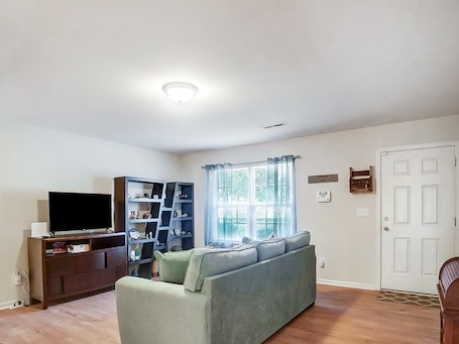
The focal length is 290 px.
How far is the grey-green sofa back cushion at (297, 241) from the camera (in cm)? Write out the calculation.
Opposite edges: (285, 246), (311, 235)
Physical span ≈ 31.7 cm
Span in the image = sqrt((311 - 285)^2 + (246 - 235)^2) = 28 px
Distance = focal length * physical span / span in the image = 290 * 31.7 / 28 = 328.3 cm
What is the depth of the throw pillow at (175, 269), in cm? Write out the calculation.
Opposite edges: (154, 252), (191, 252)
Physical span ≈ 29.5 cm
Span in the image = 191 - 154 = 37 px
Distance = focal length * physical span / span in the image = 290 * 29.5 / 37 = 231.2 cm
